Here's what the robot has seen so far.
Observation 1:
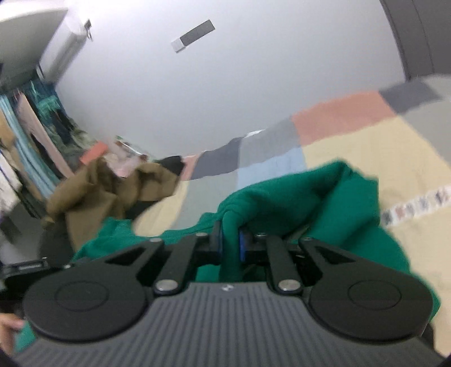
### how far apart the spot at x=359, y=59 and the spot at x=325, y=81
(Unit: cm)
about 31.8 cm

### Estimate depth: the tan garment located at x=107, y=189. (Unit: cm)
about 51.2 cm

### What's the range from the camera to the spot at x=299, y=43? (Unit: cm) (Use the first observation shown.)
about 111.1 cm

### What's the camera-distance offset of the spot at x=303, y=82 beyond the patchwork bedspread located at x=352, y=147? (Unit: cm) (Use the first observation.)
about 93.5 cm

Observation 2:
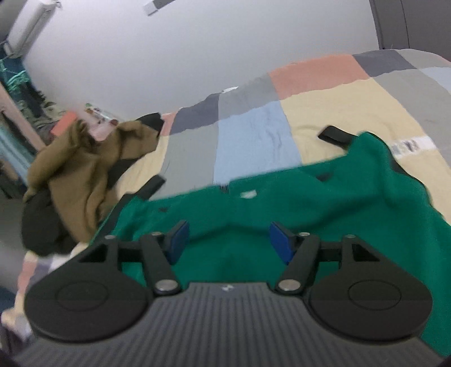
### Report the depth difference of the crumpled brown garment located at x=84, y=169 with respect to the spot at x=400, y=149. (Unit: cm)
about 20.8 cm

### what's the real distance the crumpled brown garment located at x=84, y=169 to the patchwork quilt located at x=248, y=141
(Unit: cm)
about 40.5 cm

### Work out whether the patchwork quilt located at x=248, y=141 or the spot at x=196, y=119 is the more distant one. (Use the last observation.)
the spot at x=196, y=119

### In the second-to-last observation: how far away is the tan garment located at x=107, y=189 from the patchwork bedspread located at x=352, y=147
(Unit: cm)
about 59.7 cm

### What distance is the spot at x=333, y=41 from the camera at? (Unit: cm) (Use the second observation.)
about 111.4 cm

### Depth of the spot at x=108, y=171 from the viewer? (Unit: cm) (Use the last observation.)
about 49.3 cm

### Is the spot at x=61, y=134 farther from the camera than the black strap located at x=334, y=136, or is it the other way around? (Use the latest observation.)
the spot at x=61, y=134

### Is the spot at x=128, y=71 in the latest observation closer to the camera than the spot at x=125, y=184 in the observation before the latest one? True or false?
false

